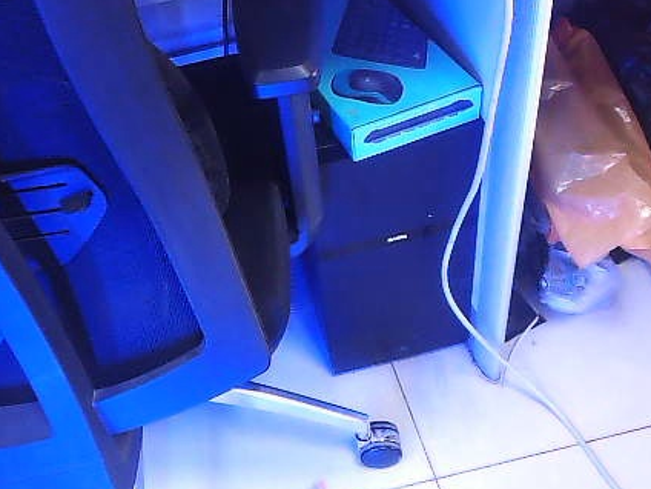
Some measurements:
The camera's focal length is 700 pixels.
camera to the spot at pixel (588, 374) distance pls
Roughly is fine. Approximately 100 cm.
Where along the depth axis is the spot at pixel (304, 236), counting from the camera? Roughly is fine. Approximately 74 cm.
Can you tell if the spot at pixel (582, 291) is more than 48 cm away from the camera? Yes.
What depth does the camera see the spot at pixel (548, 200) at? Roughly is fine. Approximately 92 cm.
